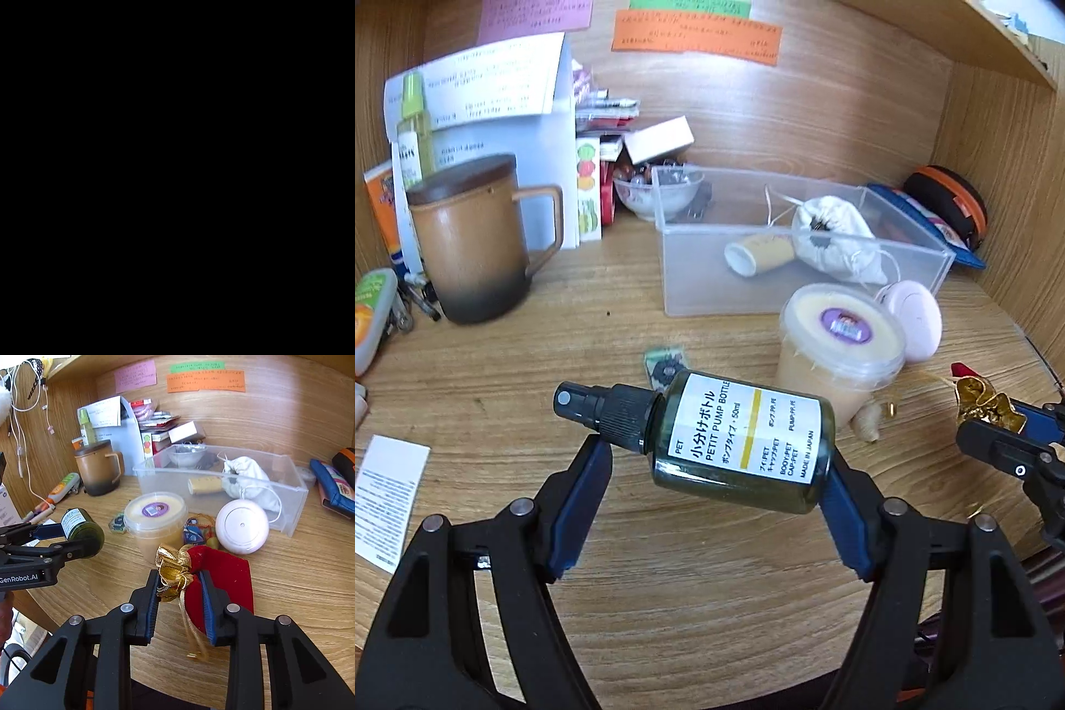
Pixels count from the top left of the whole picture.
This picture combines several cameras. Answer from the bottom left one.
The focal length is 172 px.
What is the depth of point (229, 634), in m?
0.063
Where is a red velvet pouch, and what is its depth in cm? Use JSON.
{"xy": [225, 571], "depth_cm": 13.2}
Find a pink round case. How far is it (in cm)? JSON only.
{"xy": [242, 526], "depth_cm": 17.6}
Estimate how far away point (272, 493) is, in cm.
18.9
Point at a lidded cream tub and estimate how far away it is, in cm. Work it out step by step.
Location: (156, 513)
Edges: (134, 537), (187, 507)
Size in pixels = sqrt((187 - 134)^2 + (537 - 507)^2) = 61 px
Actual size ≈ 6.1 cm
Distance from the camera = focal length * actual size / size in pixels = 172 * 6.1 / 61 = 17.2 cm
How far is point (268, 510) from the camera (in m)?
0.209
